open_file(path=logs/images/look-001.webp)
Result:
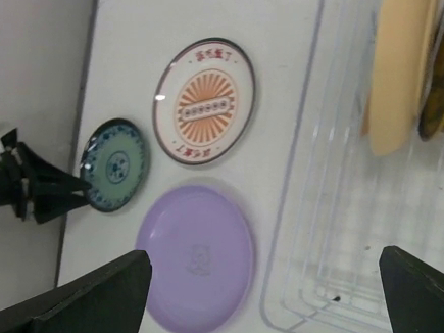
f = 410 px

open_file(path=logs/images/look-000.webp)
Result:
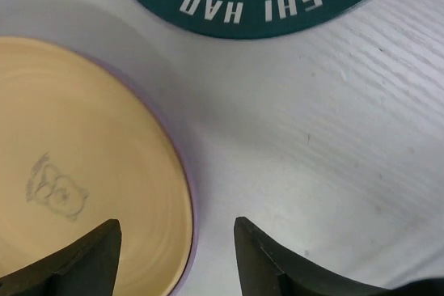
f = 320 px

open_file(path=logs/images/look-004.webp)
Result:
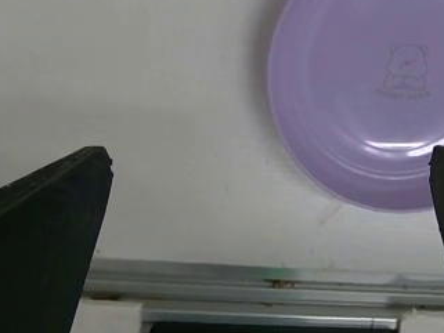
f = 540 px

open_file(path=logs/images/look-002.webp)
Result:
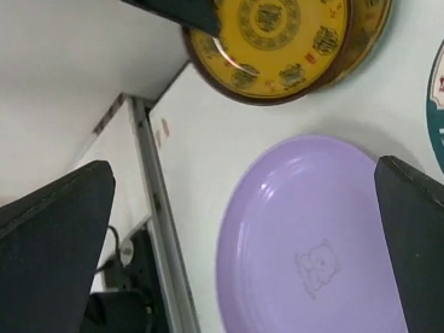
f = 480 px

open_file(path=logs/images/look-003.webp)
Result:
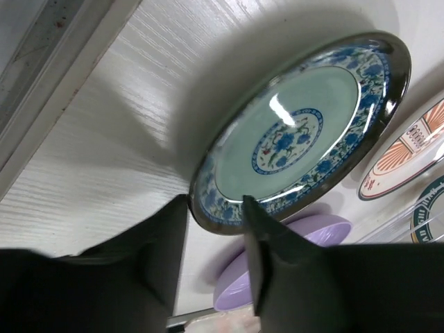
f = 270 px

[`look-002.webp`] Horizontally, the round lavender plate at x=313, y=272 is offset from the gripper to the right.
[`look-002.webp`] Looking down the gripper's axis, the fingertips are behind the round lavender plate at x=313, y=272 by 5.9cm.
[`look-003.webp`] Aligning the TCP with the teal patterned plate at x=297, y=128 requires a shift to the right.
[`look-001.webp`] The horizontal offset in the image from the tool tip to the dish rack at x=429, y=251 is 16.0cm right.
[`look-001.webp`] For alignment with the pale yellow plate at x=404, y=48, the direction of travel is right.
